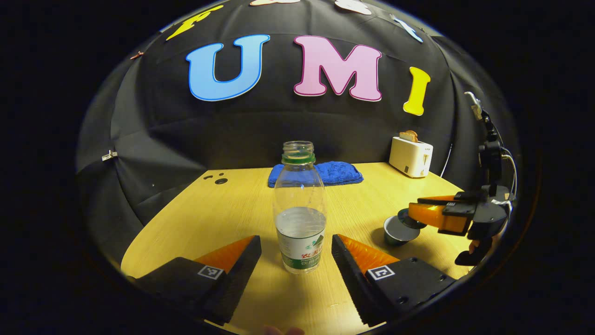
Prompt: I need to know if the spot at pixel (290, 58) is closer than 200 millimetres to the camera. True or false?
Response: False

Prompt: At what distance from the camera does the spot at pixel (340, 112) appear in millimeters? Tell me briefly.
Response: It's about 530 millimetres away.

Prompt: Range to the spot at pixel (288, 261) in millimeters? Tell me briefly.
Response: About 167 millimetres from the camera.

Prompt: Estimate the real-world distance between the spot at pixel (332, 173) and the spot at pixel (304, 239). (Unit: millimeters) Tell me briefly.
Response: It comes to 411 millimetres.

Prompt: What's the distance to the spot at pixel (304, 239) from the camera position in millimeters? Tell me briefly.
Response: Close to 142 millimetres.

